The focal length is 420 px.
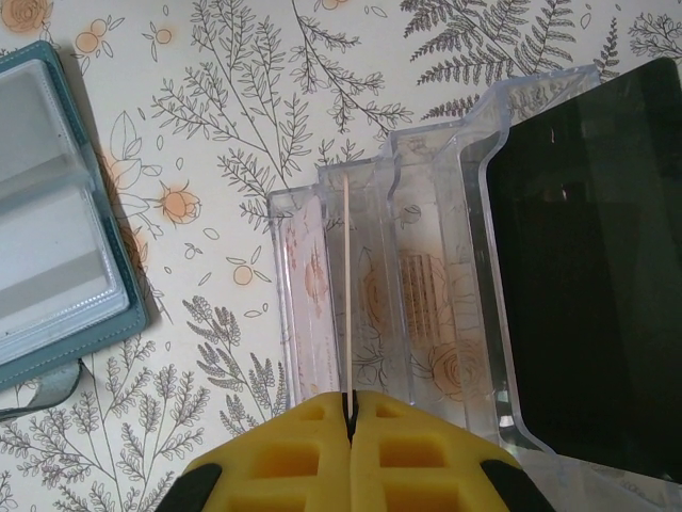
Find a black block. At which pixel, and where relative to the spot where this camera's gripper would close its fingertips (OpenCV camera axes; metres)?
(582, 256), offset (0.055, -0.035, 0.004)

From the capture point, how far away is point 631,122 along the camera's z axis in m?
0.09

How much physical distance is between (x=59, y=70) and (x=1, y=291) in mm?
112

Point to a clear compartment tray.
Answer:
(470, 245)

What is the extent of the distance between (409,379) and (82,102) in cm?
21.4

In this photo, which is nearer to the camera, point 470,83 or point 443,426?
point 443,426

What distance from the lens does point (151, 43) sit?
8.44 inches

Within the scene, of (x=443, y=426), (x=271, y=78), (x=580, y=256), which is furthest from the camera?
(x=271, y=78)

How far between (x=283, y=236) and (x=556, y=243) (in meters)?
0.12

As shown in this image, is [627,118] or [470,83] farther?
[470,83]

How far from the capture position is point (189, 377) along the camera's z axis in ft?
0.64

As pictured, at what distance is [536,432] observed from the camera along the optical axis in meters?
0.11

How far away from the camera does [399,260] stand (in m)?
0.19

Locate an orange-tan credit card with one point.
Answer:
(345, 287)

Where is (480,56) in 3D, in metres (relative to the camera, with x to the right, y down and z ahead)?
(0.065, -0.096, 0.199)

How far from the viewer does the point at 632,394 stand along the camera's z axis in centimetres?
8.8

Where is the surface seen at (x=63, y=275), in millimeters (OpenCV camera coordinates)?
(-131, 9, 192)

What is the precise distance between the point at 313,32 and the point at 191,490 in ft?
0.68

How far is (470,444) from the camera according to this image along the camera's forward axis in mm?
68

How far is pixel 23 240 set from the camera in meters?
0.20
